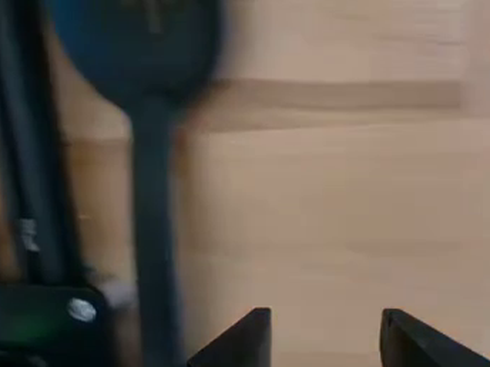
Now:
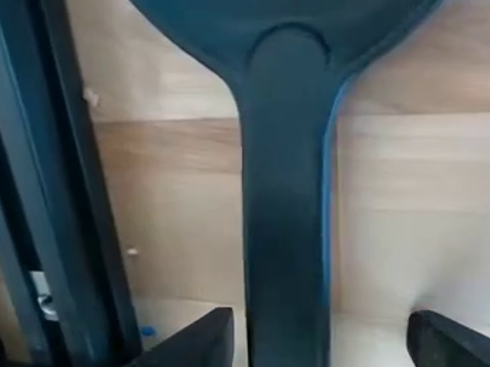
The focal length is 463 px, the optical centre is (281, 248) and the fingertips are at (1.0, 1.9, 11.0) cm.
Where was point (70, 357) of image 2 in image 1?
[42, 273]
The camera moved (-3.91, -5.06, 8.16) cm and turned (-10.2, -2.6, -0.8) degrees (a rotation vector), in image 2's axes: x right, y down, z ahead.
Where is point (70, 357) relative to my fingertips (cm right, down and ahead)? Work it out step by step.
In image 1: (42, 273)
Lens distortion: small
With the camera's turn undone = (42, 273) rotated by (10.2, 2.6, 0.8) degrees = (67, 187)
Parallax in y = 187 − 357 = -170 px
Pixels from centre = 187 − 248 = -61 px
Depth = (focal length × move down − pixels from centre × move ahead) ÷ parallax = (463 × (-5.06) − (-61) × 8.16) ÷ (-170) = (-2342.78 − (-497.76)) ÷ (-170) = -1845.02 ÷ (-170) = 10.9 cm
Right of the camera = (x − centre x) × depth ÷ focal length = (70 − 281) × 10.9 ÷ 463 = -5.0 cm
Down from the camera = (y − centre y) × depth ÷ focal length = (357 − 248) × 10.9 ÷ 463 = 2.6 cm
Offset = (right, down, depth) − fingertips = (-5.0, 2.6, 10.9) − (1.0, 1.9, 11.0) = (-6.0, 0.7, -0.1) cm
Between the fingers? no
